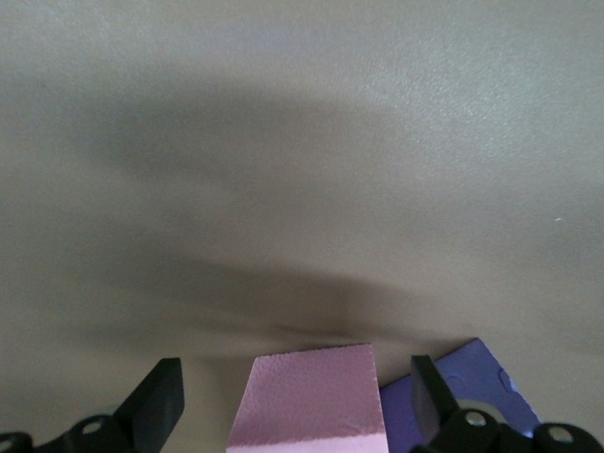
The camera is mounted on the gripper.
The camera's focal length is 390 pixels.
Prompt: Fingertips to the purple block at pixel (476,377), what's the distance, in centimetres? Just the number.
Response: 8.0

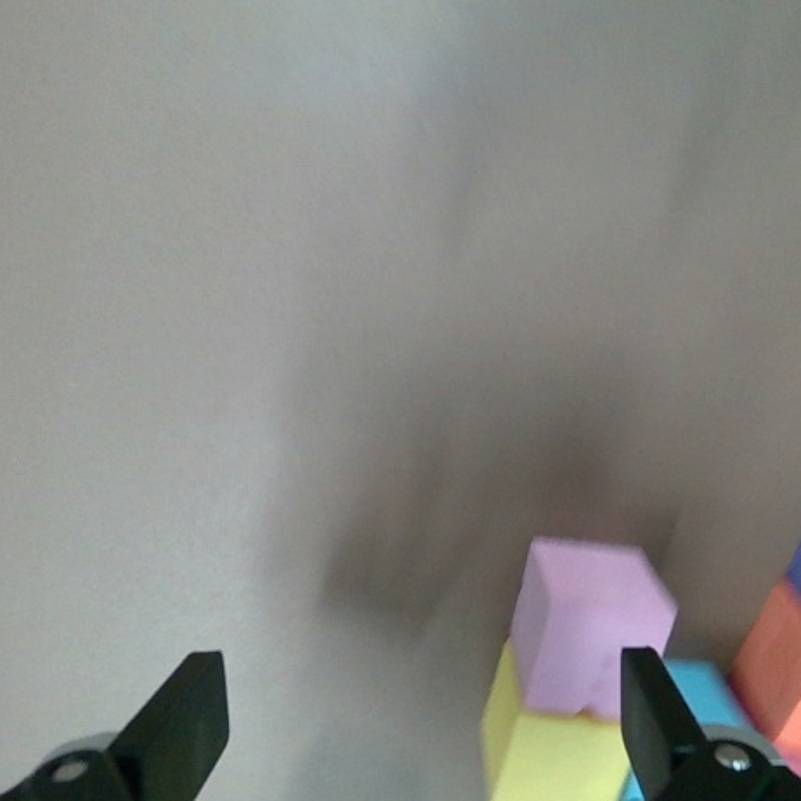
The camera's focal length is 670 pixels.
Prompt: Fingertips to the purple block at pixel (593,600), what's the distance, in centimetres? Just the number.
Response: 15.9

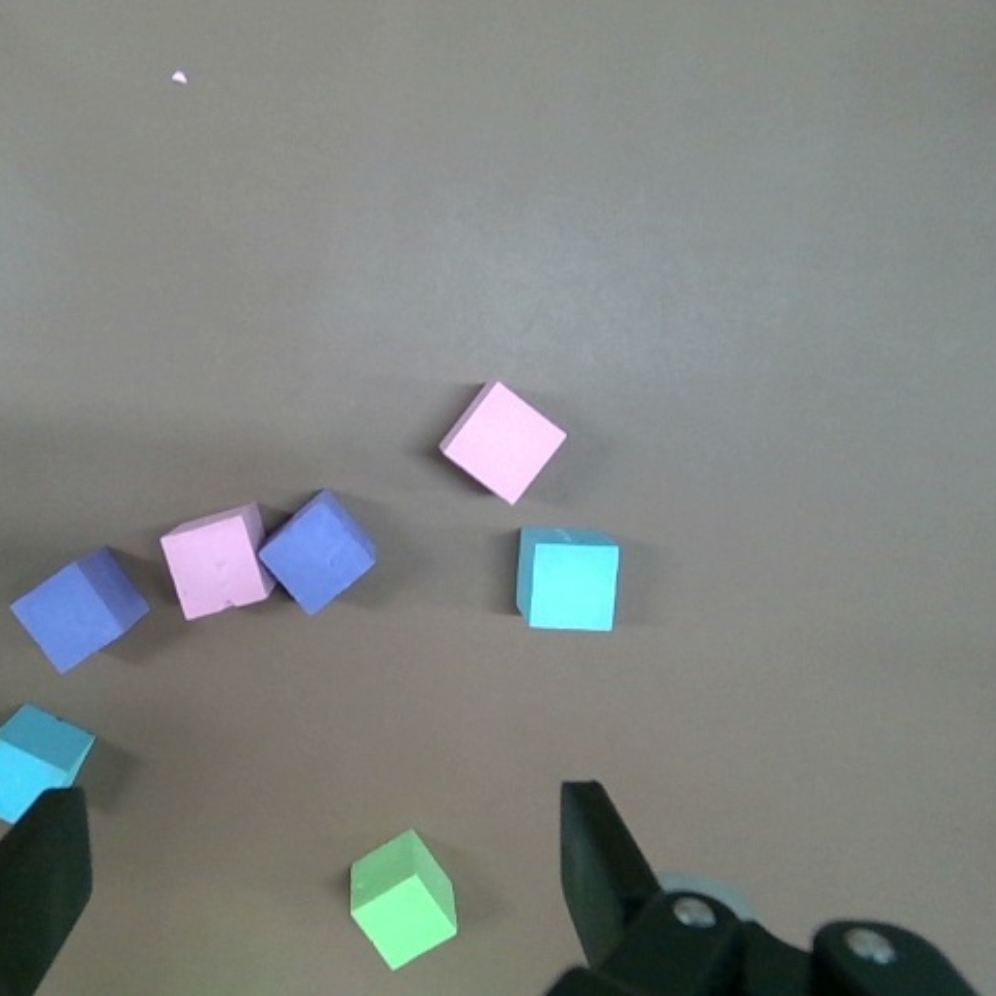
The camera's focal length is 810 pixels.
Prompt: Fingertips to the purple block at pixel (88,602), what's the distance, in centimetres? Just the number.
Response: 44.4

